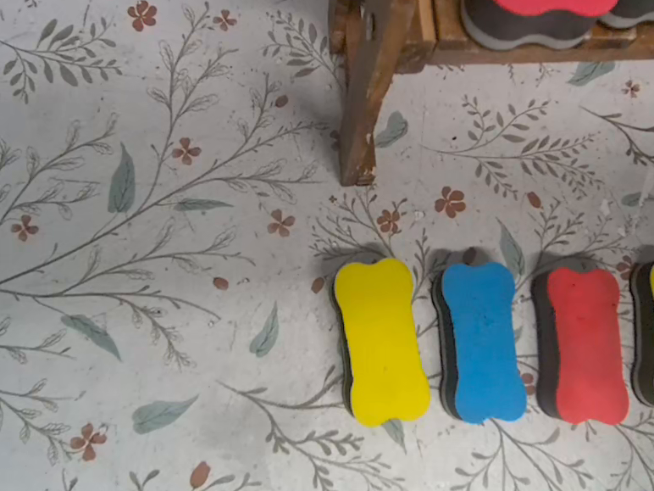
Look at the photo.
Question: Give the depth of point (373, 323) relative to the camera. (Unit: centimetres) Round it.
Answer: Point (373, 323) sits about 28 cm away.

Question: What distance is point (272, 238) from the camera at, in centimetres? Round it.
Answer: 30 cm, roughly.

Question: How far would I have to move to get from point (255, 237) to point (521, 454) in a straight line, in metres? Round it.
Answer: Best guess: 0.17 m.

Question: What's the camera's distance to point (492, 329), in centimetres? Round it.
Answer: Around 28 cm.

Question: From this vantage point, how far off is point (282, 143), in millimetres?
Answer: I'd say 307 mm.

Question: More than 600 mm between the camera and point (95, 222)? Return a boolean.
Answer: false

